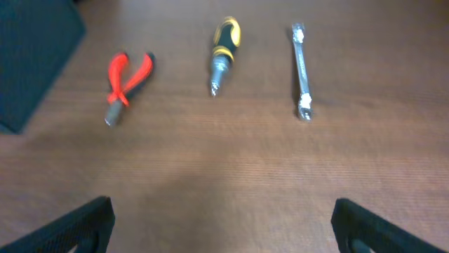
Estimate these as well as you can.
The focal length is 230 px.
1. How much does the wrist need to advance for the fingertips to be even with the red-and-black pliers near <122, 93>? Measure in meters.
roughly 0.170 meters
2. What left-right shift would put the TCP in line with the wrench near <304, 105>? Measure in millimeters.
right 91 millimeters
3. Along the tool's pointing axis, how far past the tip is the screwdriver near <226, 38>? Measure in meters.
roughly 0.232 meters
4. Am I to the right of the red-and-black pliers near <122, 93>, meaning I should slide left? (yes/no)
yes
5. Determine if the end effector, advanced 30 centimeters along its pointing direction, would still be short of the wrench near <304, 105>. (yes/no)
no
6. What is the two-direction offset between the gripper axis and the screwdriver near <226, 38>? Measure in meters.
right 0.004 meters / up 0.052 meters
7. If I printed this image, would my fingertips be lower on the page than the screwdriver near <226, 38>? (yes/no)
yes
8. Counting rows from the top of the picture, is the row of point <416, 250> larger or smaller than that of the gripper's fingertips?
larger
